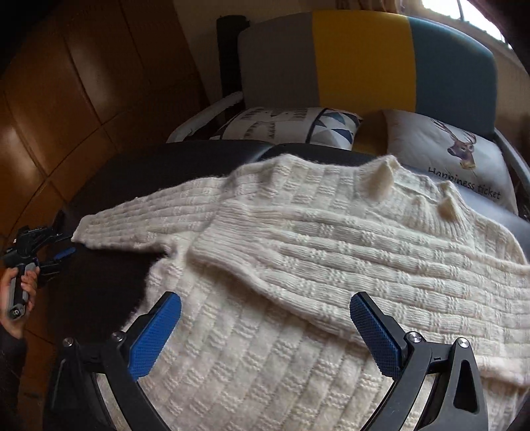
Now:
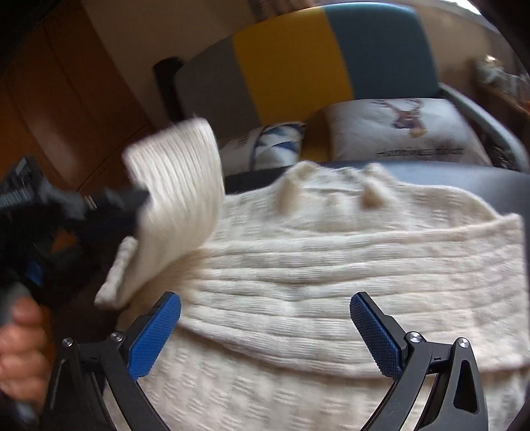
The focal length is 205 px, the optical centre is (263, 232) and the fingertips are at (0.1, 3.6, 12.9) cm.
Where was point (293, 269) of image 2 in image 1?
[389, 254]
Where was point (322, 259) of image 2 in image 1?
[414, 252]
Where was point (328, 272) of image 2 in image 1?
[420, 265]
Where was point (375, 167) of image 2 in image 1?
[451, 185]
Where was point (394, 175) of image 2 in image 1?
[462, 198]
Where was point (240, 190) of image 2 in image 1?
[320, 160]
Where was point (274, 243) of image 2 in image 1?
[370, 224]
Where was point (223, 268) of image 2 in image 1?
[312, 235]
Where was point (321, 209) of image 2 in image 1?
[407, 206]
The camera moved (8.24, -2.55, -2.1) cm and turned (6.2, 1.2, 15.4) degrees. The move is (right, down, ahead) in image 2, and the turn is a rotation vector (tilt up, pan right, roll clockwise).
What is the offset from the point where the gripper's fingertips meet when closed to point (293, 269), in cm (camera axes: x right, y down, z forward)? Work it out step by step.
In image 1: (389, 254)
Lens distortion: too large to triangulate
Estimated depth ~ 17.1 cm
Right of the camera = (x - centre x) * depth / focal length = (293 - 263) * 17.1 / 205 = 2.5 cm
Down from the camera = (y - centre y) * depth / focal length = (269 - 232) * 17.1 / 205 = 3.1 cm
Offset = (right, down, depth) - fingertips = (2.5, 3.1, 17.1) - (0.1, 3.6, 12.9) = (2.4, -0.5, 4.2) cm
Between the fingers? no
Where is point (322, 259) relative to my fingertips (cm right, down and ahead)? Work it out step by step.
In image 1: (414, 252)
Lens distortion: too large to triangulate
Estimated depth ~ 16.8 cm
Right of the camera ~ 5.0 cm
Down from the camera ~ 2.3 cm
Offset = (right, down, depth) - fingertips = (5.0, 2.3, 16.8) - (0.1, 3.6, 12.9) = (4.9, -1.3, 3.9) cm
Between the fingers? no
